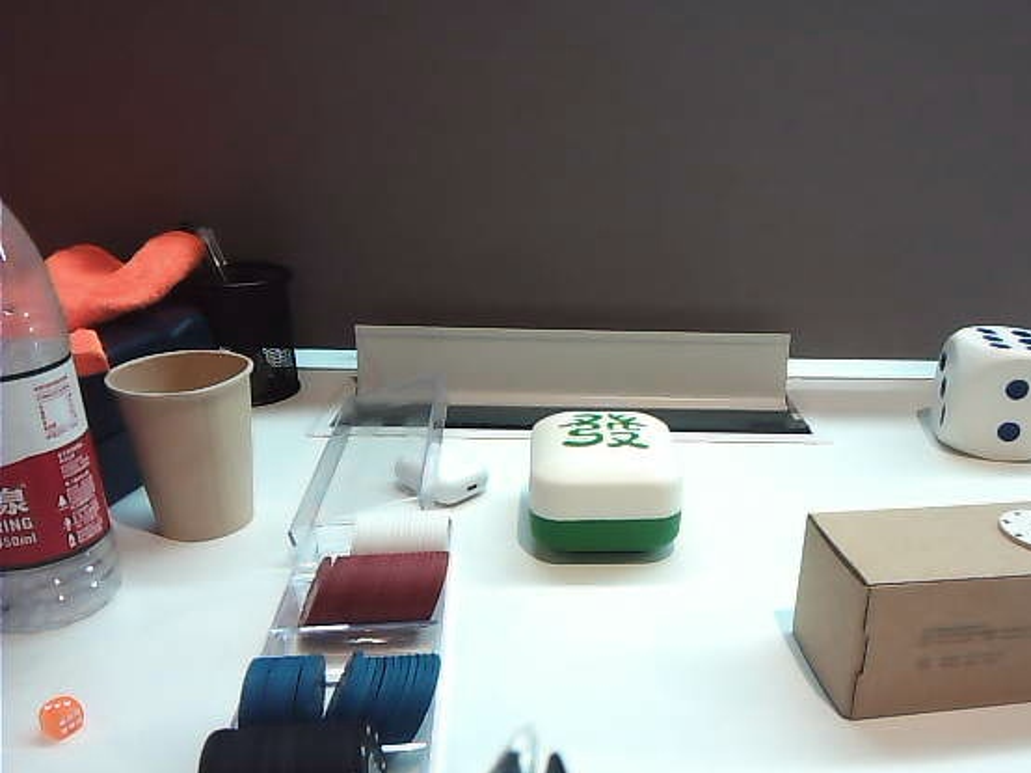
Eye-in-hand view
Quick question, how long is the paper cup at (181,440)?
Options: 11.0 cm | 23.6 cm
11.0 cm
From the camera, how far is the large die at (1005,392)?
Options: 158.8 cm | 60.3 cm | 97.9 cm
60.3 cm
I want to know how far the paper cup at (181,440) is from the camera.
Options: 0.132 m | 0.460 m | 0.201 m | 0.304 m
0.460 m
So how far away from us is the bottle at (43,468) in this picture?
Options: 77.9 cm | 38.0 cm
38.0 cm
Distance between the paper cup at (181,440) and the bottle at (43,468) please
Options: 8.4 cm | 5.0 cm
8.4 cm
